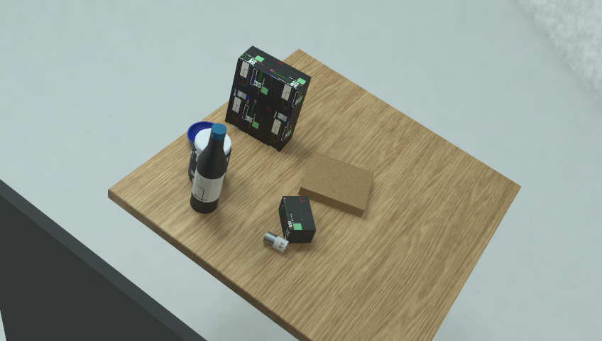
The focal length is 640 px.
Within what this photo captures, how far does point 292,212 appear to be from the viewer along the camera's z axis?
1.38 metres

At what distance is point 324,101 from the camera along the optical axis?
1732mm

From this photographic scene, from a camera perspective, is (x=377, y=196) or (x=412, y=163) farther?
(x=412, y=163)

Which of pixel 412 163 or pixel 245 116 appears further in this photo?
pixel 412 163

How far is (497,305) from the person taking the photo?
259.8cm

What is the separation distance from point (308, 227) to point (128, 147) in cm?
152.6

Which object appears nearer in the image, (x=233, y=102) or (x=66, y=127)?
(x=233, y=102)

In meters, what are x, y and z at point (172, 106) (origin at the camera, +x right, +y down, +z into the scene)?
(-0.579, -0.290, 2.908)

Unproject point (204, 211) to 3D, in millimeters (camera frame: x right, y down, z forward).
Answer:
(-206, 88, 1380)

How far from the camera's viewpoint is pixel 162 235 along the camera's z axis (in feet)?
4.42

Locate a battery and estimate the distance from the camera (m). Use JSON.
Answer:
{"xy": [275, 241], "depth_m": 1.353}

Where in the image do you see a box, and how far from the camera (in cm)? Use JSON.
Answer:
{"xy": [297, 219], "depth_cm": 137.4}

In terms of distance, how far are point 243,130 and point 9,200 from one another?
686 millimetres

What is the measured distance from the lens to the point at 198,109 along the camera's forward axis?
293.2 cm

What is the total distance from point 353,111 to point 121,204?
67.7 centimetres

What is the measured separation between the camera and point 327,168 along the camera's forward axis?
152.7cm

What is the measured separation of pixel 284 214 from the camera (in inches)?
54.82

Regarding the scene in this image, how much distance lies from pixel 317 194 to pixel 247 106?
0.27 metres

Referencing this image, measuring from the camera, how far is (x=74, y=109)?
2754mm
